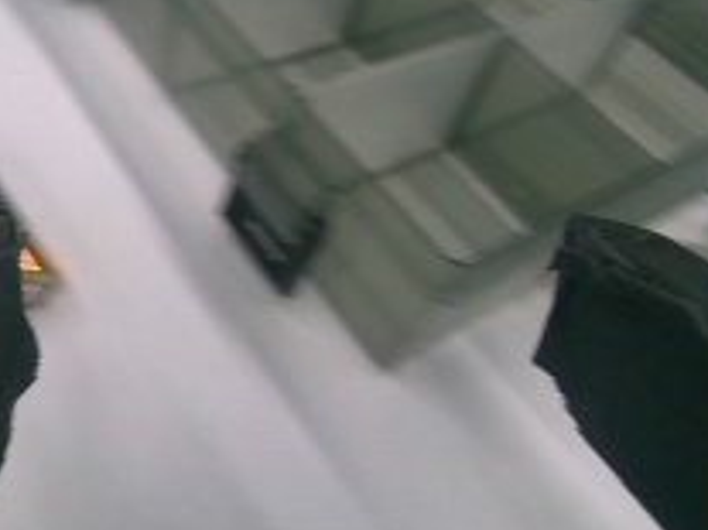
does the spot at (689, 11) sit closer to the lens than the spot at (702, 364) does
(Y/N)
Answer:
N
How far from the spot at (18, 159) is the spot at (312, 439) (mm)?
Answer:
98 mm
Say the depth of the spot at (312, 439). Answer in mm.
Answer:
156 mm
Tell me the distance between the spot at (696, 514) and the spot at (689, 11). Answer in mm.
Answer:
177 mm
